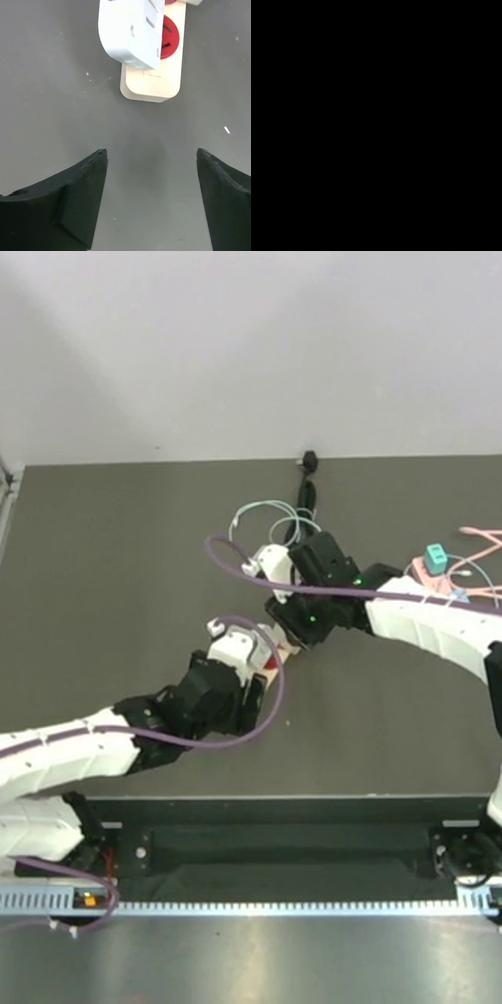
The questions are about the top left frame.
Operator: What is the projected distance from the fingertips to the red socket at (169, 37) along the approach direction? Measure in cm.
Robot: Approximately 7.3 cm.
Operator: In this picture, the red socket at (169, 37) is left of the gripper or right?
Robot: Right.
